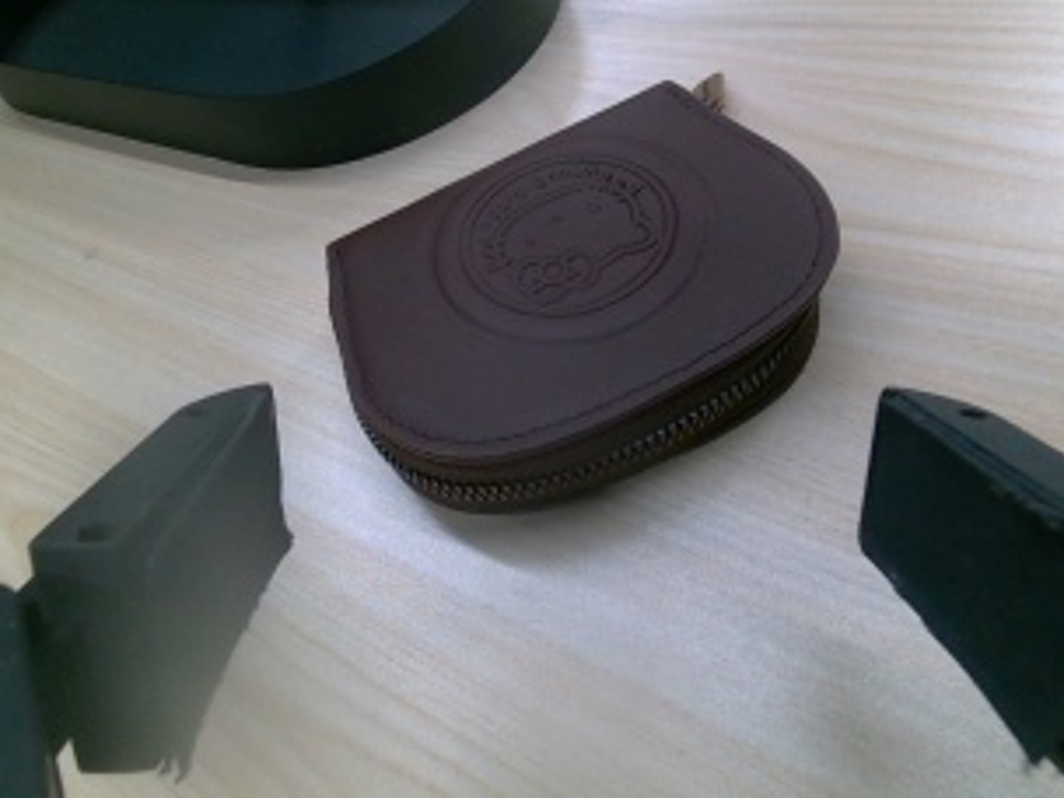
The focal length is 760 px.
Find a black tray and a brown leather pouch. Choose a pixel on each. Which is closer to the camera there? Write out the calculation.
Black tray: at (260, 61), depth: about 29.7 cm
Brown leather pouch: at (572, 306), depth: about 15.5 cm
Compare the depths: 15.5 < 29.7
Closer to the camera: brown leather pouch
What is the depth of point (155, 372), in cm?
21.6
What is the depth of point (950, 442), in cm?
8.1
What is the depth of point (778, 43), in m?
0.224
